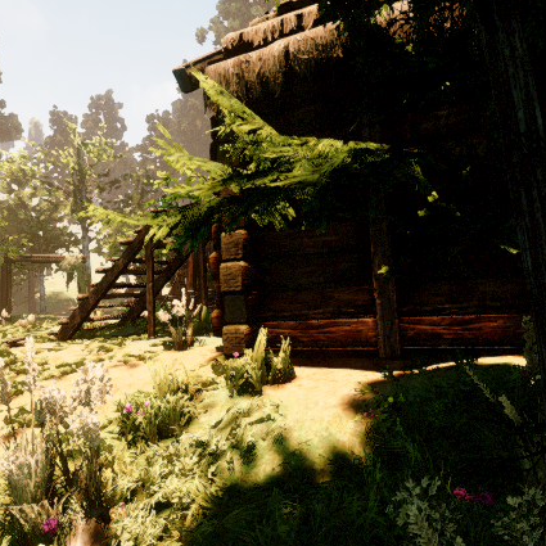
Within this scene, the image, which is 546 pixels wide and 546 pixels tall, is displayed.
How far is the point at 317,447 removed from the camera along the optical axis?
3.02 meters

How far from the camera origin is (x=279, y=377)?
4.35 metres

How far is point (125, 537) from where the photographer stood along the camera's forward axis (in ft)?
8.06

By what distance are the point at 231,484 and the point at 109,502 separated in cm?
87

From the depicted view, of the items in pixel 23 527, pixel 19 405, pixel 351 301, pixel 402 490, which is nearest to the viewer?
pixel 402 490

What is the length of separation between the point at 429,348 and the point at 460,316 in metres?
0.46

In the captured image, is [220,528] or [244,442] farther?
[244,442]

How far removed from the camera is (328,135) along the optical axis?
184 inches

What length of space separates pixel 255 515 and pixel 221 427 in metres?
1.04

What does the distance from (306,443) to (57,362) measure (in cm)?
447

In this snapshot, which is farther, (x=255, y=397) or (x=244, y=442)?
(x=255, y=397)

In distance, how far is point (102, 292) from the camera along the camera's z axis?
26.4ft

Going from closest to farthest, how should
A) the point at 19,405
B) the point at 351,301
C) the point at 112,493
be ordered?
the point at 112,493
the point at 351,301
the point at 19,405

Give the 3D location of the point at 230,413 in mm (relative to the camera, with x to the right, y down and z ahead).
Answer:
(-338, 1171, 3552)

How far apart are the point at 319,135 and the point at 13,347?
6.73m

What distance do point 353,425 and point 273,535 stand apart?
38.0 inches

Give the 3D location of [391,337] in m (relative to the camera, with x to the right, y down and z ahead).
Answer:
(1.26, 0.67, 4.26)

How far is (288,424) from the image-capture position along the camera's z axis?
10.8ft

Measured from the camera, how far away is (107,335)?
874 cm

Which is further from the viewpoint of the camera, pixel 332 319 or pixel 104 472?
pixel 332 319

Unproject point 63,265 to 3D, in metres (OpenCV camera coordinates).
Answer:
(-11.35, -0.48, 23.54)

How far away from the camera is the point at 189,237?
7.76ft

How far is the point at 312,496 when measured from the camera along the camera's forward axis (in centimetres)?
261
